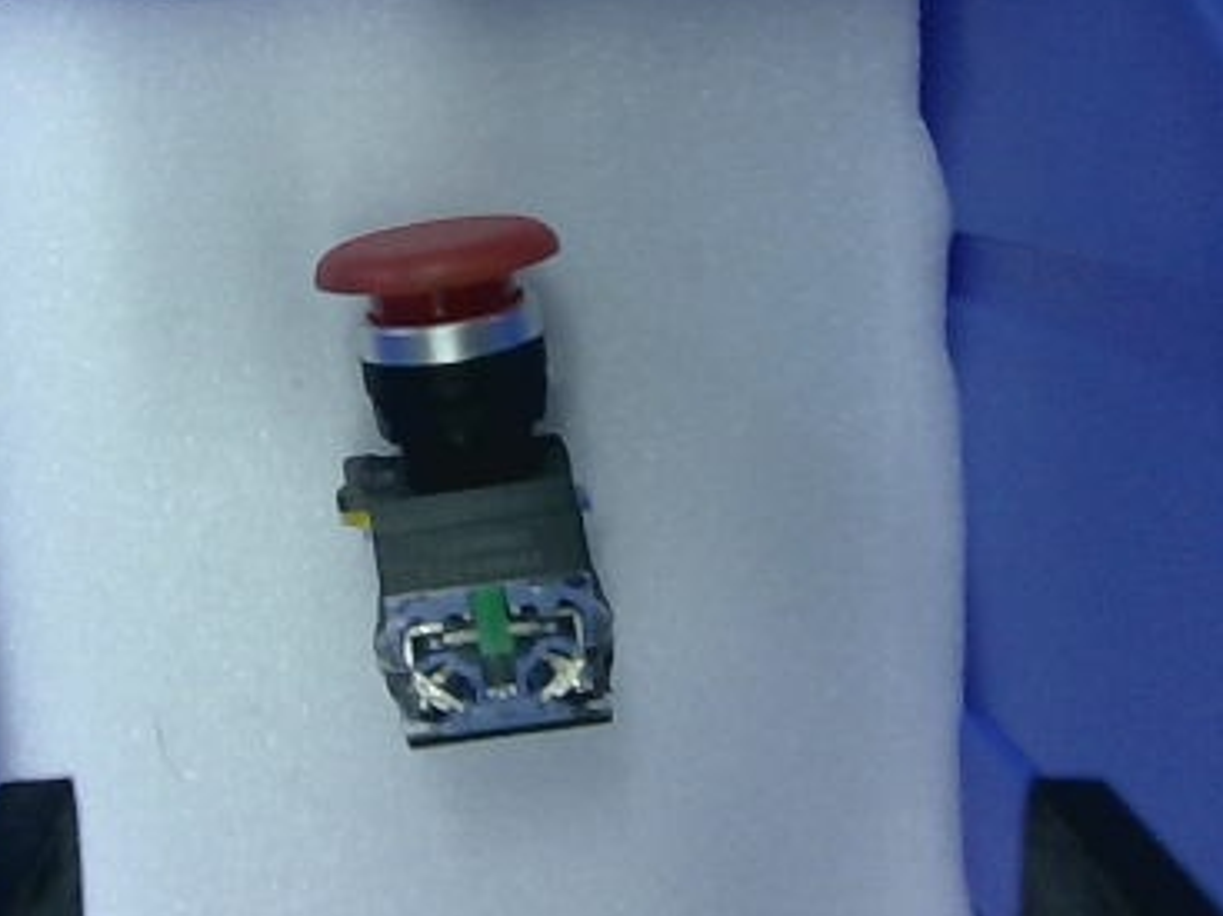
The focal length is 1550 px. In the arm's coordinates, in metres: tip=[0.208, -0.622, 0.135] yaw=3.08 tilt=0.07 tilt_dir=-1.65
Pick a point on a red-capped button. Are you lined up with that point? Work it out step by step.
Red-capped button: pixel (448, 268)
Where the gripper would land: (530, 610)
Gap right in the image ≈ -0.011 m
Gap up in the image ≈ 0.052 m
Image right, in the arm's axes = (cos(yaw), sin(yaw)) = (cos(3.08), sin(3.08)) = (-0.998, 0.062)
Image up, in the arm's axes = (-sin(yaw), cos(yaw)) = (-0.062, -0.998)
Move = gap right × image right + gap up × image up = -0.011 × (-0.998, 0.062) + 0.052 × (-0.062, -0.998) = (0.008, -0.053) m
Target = tip + move = (0.208, -0.622) + (0.008, -0.053) = (0.216, -0.675) m
Length of the move = √(0.008² + (-0.053)²) = 0.054 m
Lined up (within 0.02 m)? 0.054 ≥ 0.02, so no
